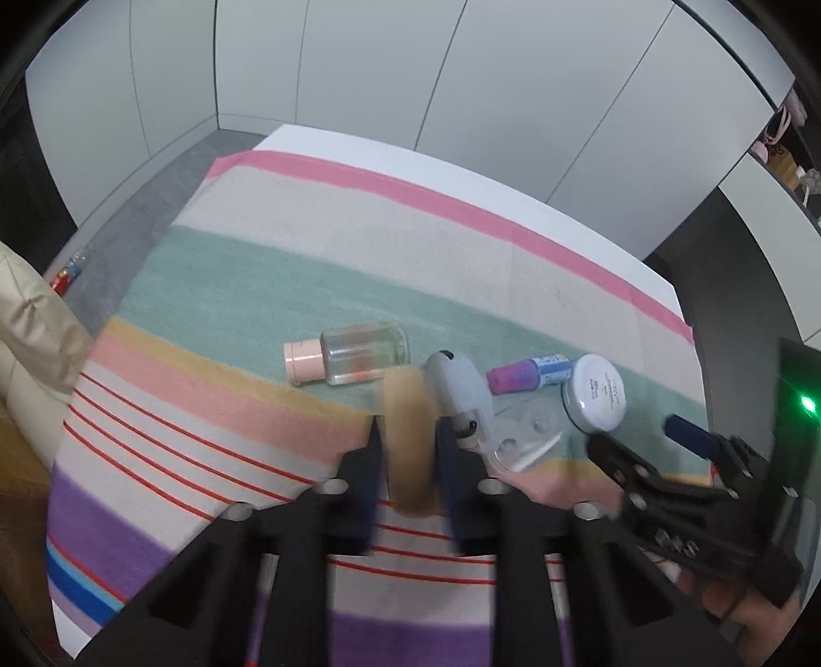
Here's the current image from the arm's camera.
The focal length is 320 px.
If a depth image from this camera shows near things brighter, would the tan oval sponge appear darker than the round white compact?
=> no
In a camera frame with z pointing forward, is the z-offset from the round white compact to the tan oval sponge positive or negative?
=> negative
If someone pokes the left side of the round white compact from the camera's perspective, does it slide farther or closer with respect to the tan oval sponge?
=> farther
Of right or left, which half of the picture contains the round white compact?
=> right
